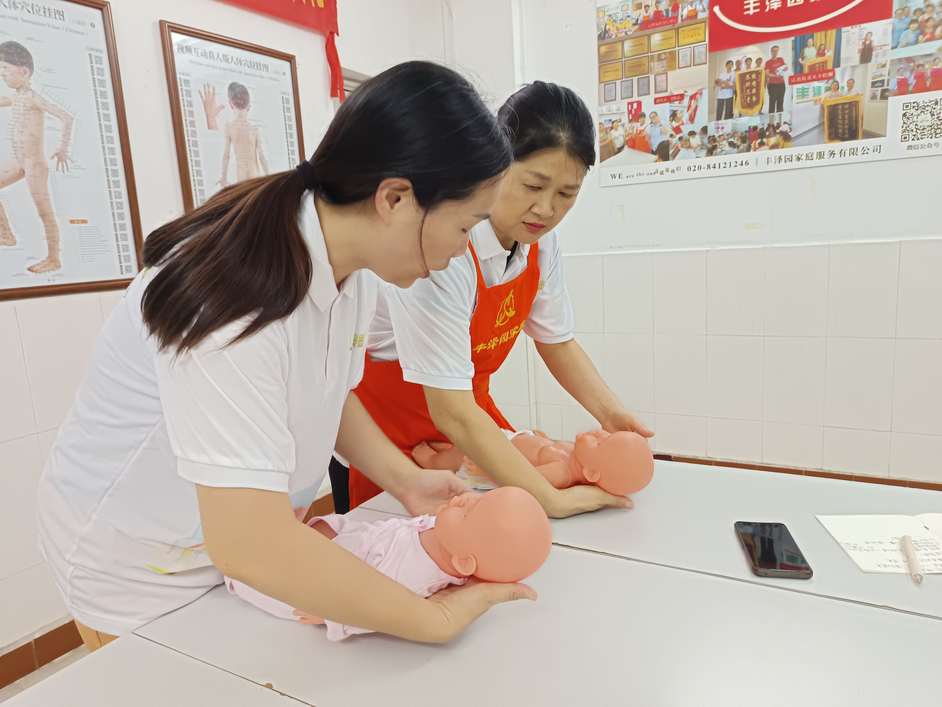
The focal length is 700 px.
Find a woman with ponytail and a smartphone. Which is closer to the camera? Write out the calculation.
Woman with ponytail: pixel (269, 378), depth ≈ 67.5 cm
Smartphone: pixel (772, 551), depth ≈ 92.5 cm
Compare the depths: 67.5 < 92.5
Closer to the camera: woman with ponytail
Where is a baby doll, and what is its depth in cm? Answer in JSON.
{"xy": [434, 549], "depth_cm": 86.3}
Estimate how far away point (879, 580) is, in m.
0.865
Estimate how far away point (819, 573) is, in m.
0.884
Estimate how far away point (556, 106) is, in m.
1.060
